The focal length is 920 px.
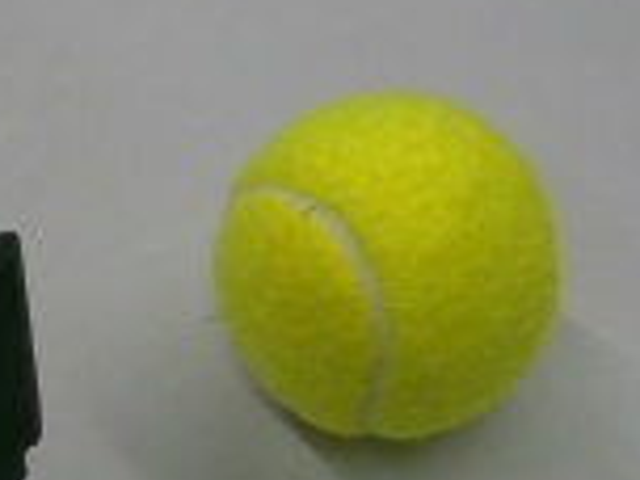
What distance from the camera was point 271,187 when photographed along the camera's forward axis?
159 mm

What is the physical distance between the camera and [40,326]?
0.205 meters

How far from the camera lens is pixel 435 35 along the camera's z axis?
29.9cm

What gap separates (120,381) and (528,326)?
0.087m

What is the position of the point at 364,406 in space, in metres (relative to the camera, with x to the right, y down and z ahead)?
(0.008, 0.028, 0.158)

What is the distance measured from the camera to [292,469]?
18.2cm

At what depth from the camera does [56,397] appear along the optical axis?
19.1 cm

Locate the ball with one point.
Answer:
(385,263)

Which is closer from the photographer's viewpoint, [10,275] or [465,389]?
[10,275]

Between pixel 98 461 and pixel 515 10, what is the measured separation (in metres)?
0.213

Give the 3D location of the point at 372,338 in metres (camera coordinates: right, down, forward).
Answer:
(0.009, 0.016, 0.149)

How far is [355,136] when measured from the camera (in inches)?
6.13

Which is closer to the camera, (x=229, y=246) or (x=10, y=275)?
(x=10, y=275)

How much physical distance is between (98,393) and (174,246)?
0.044m

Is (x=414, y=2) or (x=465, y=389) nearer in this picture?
(x=465, y=389)

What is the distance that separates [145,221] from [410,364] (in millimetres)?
101

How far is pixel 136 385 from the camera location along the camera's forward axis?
19.5 cm

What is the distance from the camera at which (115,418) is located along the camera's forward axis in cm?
18.9
